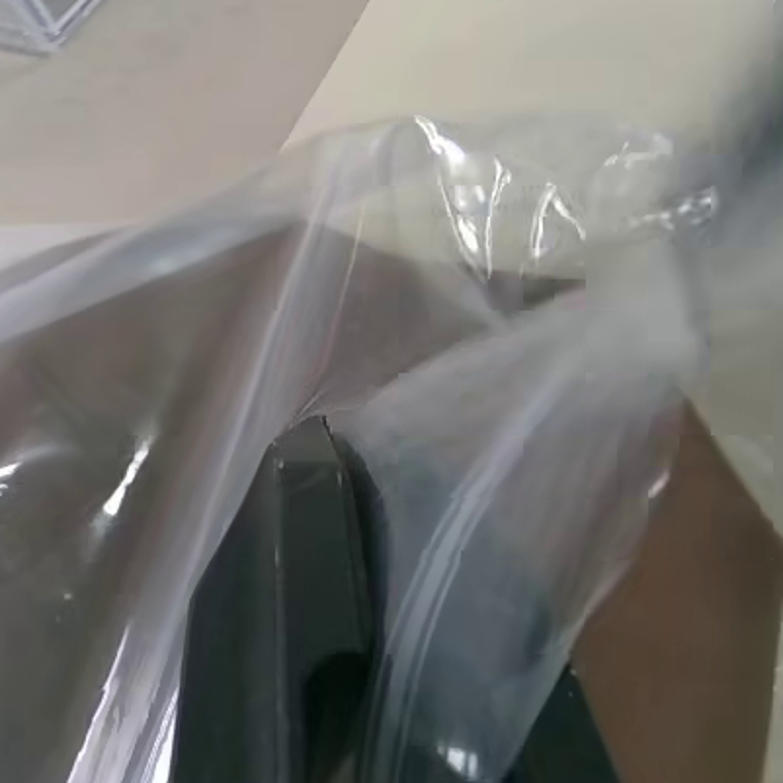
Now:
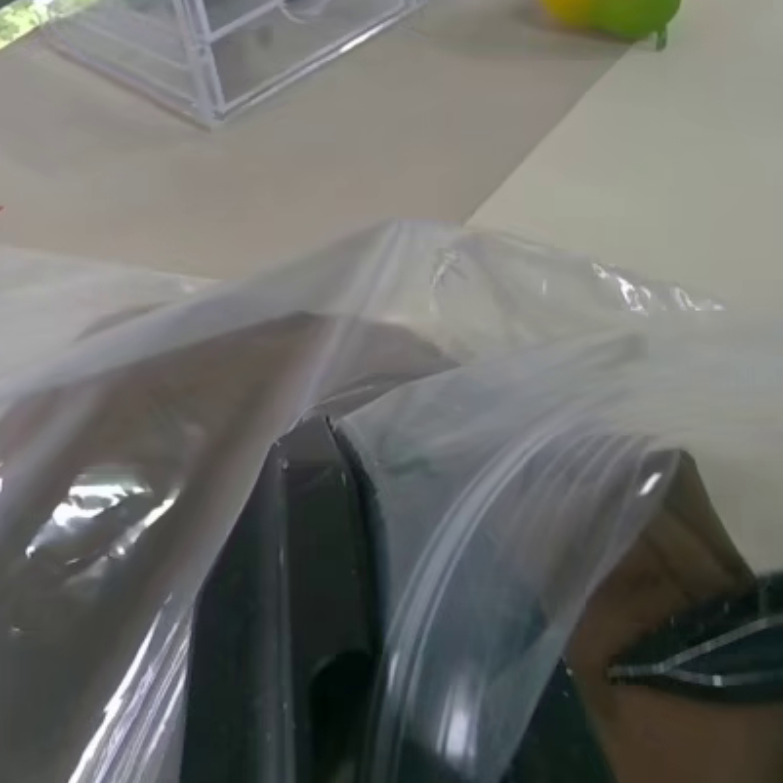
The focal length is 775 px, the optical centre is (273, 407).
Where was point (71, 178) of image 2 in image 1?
out of view
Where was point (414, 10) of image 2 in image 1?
out of view
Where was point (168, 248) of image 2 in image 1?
[32, 190]
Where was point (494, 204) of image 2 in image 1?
[352, 44]
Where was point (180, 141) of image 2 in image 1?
[20, 75]
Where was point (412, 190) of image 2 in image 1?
[266, 55]
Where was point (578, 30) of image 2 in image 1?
out of view
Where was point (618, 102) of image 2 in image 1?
out of view
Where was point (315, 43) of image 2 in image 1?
out of view
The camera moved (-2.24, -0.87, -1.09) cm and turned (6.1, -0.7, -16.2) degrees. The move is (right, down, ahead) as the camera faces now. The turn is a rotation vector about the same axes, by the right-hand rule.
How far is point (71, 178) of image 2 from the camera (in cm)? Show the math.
In image 1: out of view, so can't triangulate
Depth ≈ 34.6 cm
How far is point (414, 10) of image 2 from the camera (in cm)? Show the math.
In image 1: out of view, so can't triangulate
Depth ≈ 40.1 cm
